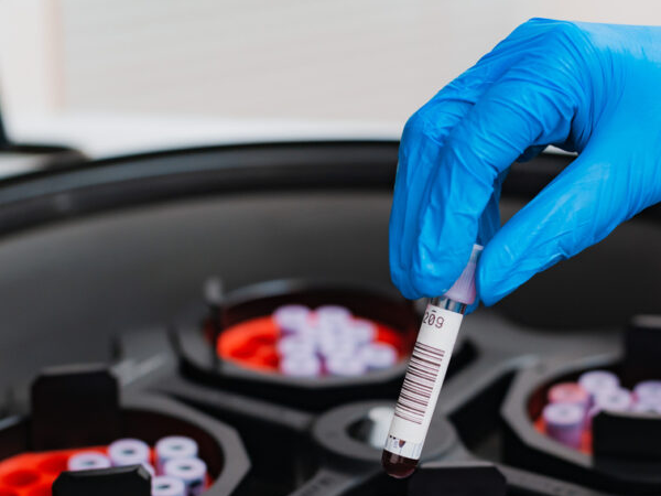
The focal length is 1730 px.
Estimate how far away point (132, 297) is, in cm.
80.6
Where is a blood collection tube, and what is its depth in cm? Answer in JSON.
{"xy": [426, 373], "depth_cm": 57.6}
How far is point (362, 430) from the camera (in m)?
0.672
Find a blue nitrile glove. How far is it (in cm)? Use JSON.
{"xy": [613, 128], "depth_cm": 59.6}
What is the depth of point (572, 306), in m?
0.821
